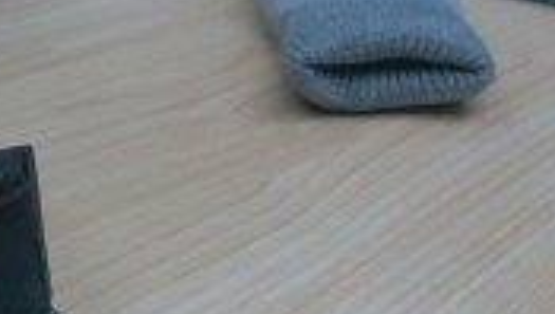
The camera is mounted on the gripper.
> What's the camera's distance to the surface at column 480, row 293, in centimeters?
19 cm.
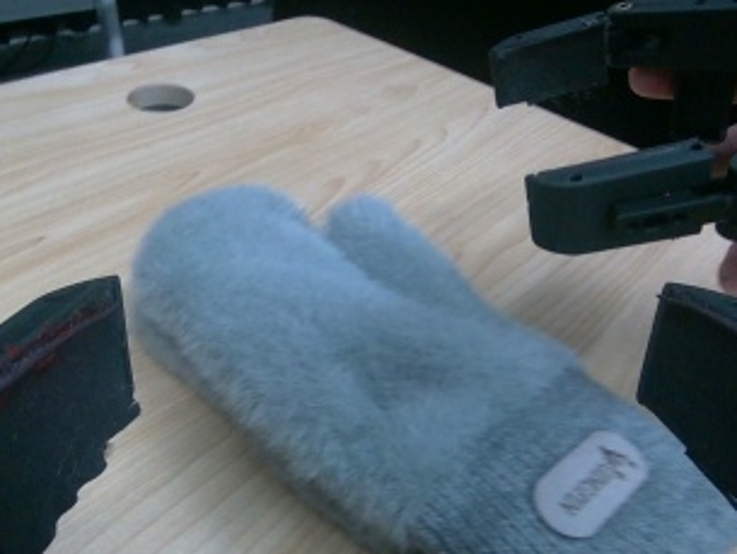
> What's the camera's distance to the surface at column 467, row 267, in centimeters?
29 cm.
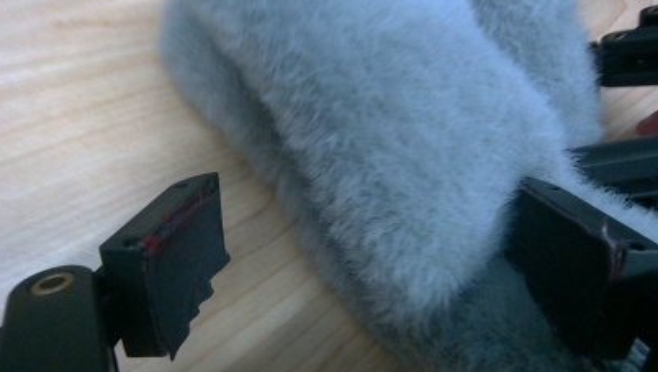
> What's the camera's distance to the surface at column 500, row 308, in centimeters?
8 cm.
